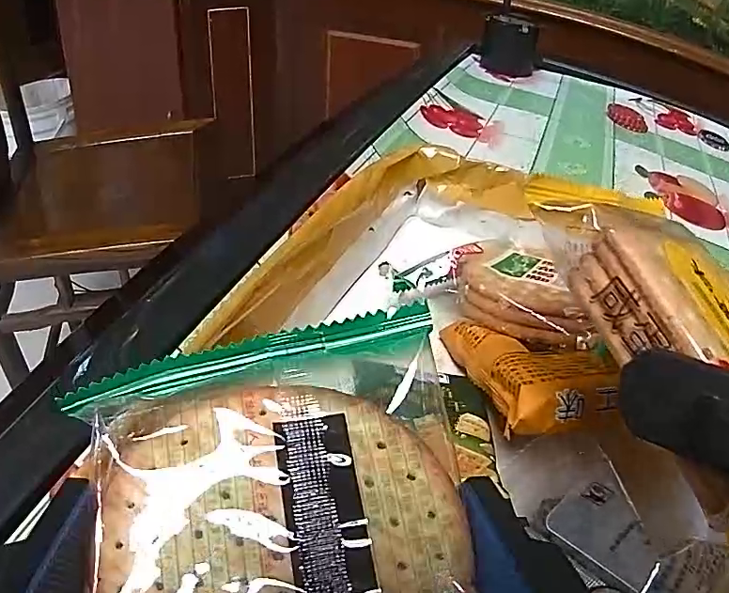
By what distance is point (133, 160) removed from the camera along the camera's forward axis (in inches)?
33.98

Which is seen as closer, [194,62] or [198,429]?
[198,429]

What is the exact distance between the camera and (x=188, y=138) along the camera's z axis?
3.076ft

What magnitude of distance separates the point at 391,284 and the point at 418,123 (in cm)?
19.8

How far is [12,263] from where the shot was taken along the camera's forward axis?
2.102 ft

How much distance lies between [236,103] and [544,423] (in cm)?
129.4

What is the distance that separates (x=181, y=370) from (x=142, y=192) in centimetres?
74.1

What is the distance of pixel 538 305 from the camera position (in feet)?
0.615

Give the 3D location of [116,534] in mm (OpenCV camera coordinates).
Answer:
(-46, 45, 96)

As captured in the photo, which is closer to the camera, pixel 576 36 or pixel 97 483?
pixel 97 483

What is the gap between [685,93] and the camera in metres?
1.009

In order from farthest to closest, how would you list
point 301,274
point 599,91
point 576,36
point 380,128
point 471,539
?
point 576,36 > point 599,91 > point 380,128 > point 301,274 > point 471,539

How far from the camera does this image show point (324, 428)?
4.38 inches

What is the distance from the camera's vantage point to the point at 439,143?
37.5 centimetres

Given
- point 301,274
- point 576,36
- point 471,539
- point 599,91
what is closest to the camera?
point 471,539

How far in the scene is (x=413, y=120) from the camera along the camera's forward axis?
392 millimetres

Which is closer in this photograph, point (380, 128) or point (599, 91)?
point (380, 128)

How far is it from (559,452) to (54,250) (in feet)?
2.223

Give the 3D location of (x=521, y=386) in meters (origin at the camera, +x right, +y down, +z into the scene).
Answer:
(0.045, 0.025, 0.160)

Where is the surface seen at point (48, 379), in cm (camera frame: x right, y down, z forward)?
(-11.4, 2.9, 18.6)

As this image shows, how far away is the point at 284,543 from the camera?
0.311 ft

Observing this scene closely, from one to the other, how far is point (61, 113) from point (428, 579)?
64.71 inches
